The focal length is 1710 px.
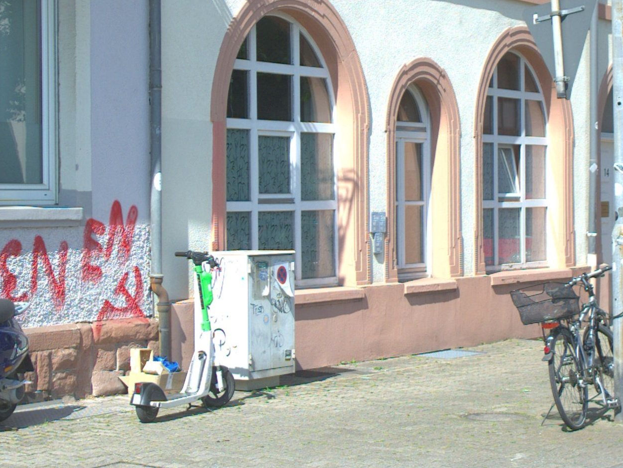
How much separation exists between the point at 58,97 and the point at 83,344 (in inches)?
74.5

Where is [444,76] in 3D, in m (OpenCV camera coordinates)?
(1.36, -1.60, 17.53)

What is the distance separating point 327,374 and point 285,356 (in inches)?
57.8

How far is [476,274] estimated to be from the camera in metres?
18.2

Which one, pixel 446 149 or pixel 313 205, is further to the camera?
pixel 446 149

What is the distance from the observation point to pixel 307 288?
556 inches

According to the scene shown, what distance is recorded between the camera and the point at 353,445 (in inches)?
433

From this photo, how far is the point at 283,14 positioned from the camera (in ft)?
49.6

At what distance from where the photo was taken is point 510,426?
12.1 metres

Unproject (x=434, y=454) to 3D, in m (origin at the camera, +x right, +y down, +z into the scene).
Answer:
(0.77, 1.37, 10.74)

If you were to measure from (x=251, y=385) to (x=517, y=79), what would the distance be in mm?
7814

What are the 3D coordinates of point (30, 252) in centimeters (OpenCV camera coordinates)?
(-205, 14, 1241)

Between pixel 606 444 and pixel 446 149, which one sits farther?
pixel 446 149

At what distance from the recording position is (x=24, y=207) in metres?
12.7

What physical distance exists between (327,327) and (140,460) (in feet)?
17.8

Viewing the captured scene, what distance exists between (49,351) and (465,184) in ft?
21.8

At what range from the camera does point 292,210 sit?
1561 centimetres

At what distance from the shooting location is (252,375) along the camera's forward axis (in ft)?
44.6

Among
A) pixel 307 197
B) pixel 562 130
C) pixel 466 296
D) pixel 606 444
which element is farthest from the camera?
pixel 562 130

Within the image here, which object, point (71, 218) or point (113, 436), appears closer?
point (113, 436)

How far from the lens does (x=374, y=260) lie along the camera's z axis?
54.0 feet

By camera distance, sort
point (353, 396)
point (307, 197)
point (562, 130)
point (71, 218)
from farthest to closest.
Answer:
point (562, 130) > point (307, 197) > point (353, 396) > point (71, 218)

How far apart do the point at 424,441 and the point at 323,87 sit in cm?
596
